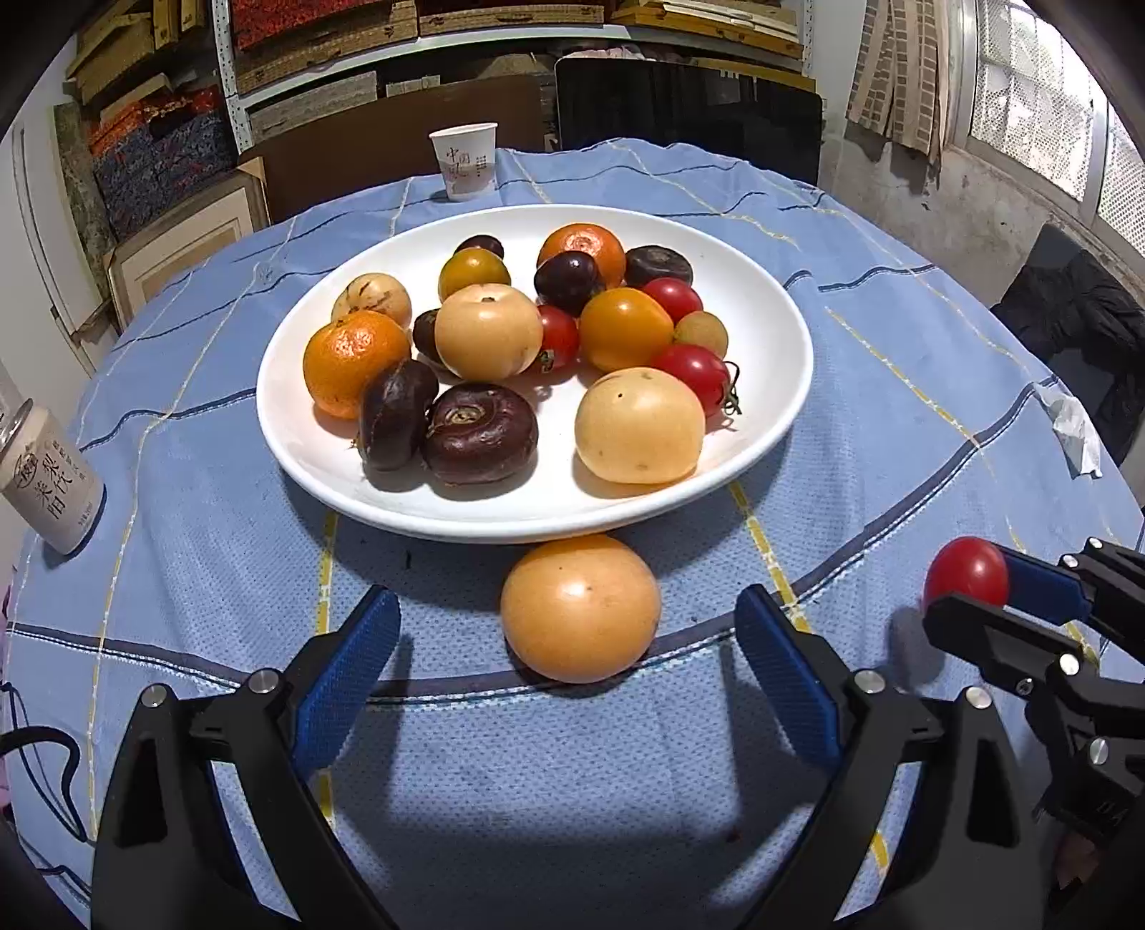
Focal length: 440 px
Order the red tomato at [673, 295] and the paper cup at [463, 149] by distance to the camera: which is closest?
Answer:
the red tomato
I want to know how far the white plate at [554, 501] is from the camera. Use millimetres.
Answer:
145mm
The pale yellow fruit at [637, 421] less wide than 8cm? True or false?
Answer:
true
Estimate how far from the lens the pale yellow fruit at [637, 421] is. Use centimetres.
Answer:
12.8cm
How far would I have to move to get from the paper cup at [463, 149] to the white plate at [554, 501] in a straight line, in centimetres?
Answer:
40.7cm
